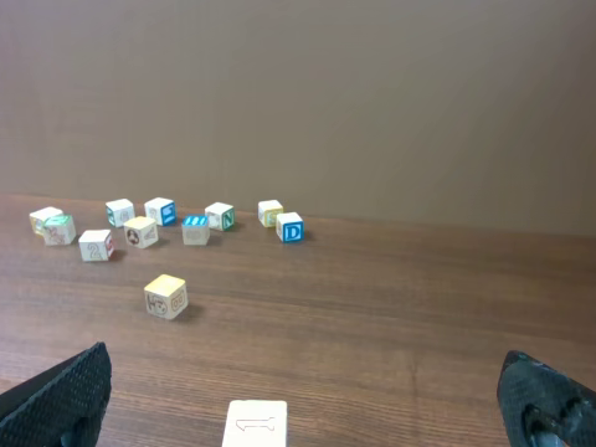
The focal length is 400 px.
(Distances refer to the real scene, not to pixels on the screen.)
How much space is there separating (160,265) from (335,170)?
285mm

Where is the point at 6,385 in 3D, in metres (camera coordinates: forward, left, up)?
(0.324, 0.233, -0.130)

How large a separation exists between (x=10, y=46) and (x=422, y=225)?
66.9 centimetres

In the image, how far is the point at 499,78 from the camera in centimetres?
52.5

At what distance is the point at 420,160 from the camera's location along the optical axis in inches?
23.10

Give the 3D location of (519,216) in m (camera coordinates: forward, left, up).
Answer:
(0.601, -0.336, 0.010)

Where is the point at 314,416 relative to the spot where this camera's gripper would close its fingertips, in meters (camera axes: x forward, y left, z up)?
(0.209, -0.011, -0.111)

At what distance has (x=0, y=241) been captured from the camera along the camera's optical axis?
0.538m

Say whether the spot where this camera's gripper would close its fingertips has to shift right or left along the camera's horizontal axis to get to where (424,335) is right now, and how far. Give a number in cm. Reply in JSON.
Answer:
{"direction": "right", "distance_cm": 12.1}

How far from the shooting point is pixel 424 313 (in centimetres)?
42.0

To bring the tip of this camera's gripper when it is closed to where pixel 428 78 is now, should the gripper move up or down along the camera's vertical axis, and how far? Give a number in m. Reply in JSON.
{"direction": "up", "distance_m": 0.230}

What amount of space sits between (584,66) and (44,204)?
810mm

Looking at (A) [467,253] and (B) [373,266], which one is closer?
(B) [373,266]

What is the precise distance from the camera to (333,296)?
444 millimetres

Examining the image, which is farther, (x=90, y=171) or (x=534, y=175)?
(x=90, y=171)

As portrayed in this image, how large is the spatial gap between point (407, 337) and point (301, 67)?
0.378 m

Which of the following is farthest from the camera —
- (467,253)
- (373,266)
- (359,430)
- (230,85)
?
(230,85)

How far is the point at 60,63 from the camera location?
59.5cm

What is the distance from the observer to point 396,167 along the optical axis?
0.595m

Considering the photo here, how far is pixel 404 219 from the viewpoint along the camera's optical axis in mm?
630

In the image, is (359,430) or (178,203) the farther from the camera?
(178,203)

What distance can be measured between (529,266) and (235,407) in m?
0.456

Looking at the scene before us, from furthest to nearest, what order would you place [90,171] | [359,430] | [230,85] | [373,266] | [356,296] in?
1. [90,171]
2. [230,85]
3. [373,266]
4. [356,296]
5. [359,430]

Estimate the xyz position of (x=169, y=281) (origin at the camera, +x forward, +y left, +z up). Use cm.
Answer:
(41.1, 13.0, -5.9)

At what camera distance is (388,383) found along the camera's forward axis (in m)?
0.335

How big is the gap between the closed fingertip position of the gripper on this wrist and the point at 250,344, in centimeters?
29.3

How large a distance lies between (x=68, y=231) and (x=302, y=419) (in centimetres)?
40.9
